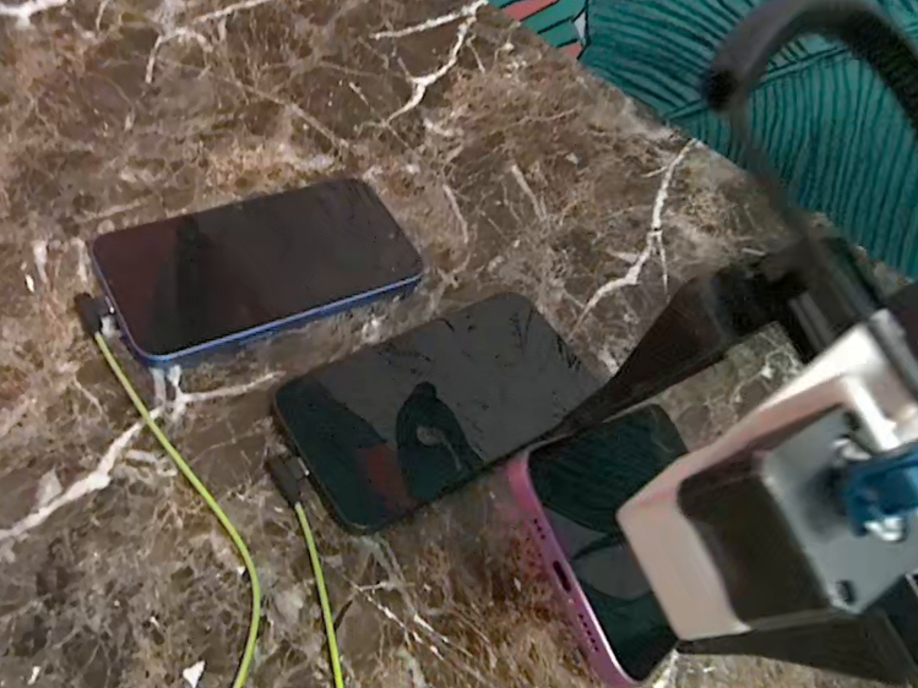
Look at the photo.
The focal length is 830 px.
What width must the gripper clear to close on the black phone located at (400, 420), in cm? 7 centimeters
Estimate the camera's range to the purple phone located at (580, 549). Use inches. 10 inches
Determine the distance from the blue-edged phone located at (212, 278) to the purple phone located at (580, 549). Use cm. 20 centimeters
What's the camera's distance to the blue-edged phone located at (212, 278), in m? 0.37 meters
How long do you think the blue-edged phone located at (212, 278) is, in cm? 15 centimeters
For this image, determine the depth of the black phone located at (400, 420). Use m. 0.35 meters
